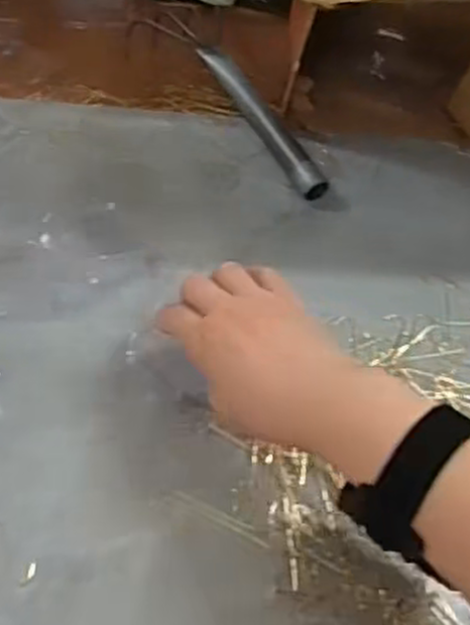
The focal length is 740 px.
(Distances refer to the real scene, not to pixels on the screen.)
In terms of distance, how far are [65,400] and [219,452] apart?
0.105m

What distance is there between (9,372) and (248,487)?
0.566 ft

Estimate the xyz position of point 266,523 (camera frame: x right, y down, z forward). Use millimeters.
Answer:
(16, 119, 469)

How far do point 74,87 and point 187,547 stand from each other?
1.580 feet

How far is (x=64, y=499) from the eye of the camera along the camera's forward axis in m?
0.461

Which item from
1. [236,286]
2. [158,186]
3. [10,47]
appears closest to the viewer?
[236,286]

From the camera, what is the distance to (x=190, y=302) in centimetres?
46.6

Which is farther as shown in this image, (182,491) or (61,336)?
(61,336)

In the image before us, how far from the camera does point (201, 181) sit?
654 mm

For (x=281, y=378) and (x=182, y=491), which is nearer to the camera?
(x=281, y=378)

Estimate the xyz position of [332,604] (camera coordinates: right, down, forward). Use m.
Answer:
(0.049, 0.152, 0.446)

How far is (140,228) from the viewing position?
1.969 ft

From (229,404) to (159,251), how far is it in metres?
0.175

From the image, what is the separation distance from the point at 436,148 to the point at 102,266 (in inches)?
13.64

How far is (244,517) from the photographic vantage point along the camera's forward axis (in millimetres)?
471

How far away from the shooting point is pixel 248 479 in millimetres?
485

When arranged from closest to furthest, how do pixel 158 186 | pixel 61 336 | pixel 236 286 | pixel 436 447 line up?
pixel 436 447 < pixel 236 286 < pixel 61 336 < pixel 158 186

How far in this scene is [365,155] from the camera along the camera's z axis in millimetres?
715

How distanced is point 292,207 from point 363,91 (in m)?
0.238

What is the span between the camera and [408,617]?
0.447m

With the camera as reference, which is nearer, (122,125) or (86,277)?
(86,277)

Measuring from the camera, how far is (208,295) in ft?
1.520

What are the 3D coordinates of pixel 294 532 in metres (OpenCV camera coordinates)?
(0.031, 0.123, 0.468)
